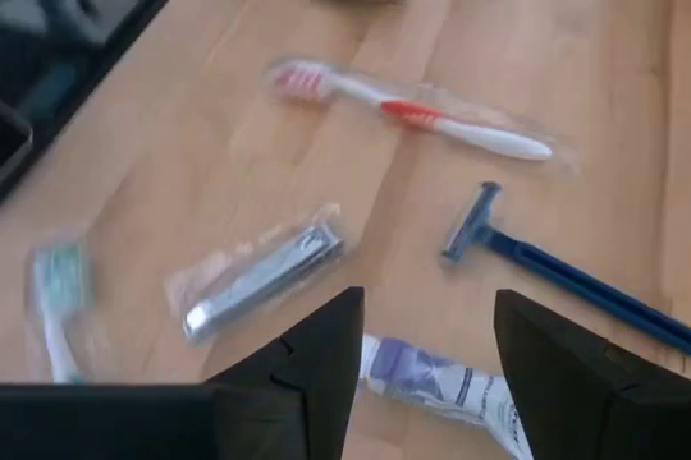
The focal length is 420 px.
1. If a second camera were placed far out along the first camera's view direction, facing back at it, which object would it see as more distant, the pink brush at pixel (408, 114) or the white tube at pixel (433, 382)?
the white tube
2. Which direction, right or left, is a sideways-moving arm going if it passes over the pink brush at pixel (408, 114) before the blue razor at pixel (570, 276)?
right
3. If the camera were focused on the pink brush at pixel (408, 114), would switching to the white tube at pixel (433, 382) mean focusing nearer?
yes
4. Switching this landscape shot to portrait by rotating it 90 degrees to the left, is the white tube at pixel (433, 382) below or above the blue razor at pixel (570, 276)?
below
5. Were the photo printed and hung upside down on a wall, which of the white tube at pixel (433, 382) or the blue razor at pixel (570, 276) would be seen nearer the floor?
the blue razor
